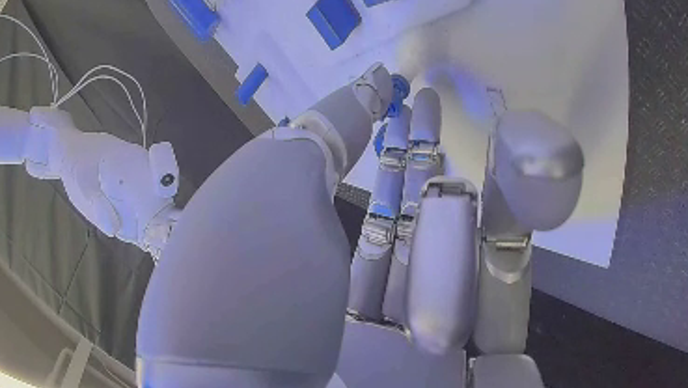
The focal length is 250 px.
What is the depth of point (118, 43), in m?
0.87
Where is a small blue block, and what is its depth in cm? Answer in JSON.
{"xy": [332, 13], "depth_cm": 11.6}
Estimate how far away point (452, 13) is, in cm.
9.5
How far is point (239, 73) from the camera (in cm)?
33.1
